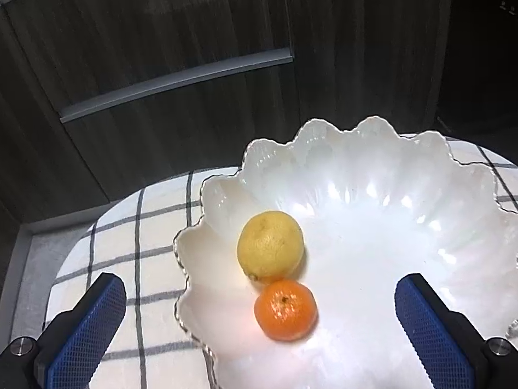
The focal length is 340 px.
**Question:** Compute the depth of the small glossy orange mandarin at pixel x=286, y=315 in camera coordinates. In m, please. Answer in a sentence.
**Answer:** Measured from the camera, the small glossy orange mandarin at pixel x=286, y=315 is 0.233 m away.

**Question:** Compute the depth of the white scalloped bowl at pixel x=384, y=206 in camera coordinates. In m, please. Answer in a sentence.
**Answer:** Measured from the camera, the white scalloped bowl at pixel x=384, y=206 is 0.323 m away.

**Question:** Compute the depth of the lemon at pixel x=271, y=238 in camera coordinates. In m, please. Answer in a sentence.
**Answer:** Measured from the camera, the lemon at pixel x=271, y=238 is 0.259 m away.

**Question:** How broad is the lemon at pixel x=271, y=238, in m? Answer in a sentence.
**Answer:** A grasp on the lemon at pixel x=271, y=238 requires a jaw opening of about 0.056 m.

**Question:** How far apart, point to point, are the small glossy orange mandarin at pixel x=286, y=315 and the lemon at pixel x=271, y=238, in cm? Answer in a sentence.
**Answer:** The small glossy orange mandarin at pixel x=286, y=315 and the lemon at pixel x=271, y=238 sit about 6.1 cm from each other.

